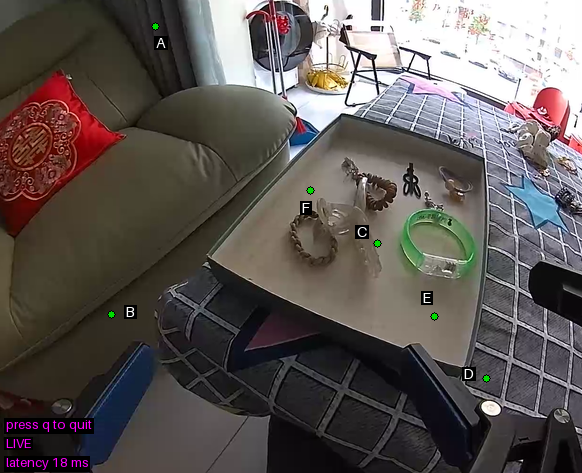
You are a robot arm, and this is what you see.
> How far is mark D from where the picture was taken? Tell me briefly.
The camera is 0.174 m from mark D.
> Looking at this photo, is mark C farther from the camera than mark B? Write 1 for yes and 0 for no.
0
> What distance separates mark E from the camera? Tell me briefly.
Roughly 0.214 m.
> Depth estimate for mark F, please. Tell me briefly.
0.319 m or so.
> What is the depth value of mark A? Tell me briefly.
That's 0.719 m.
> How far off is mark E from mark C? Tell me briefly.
The distance is about 0.086 m.
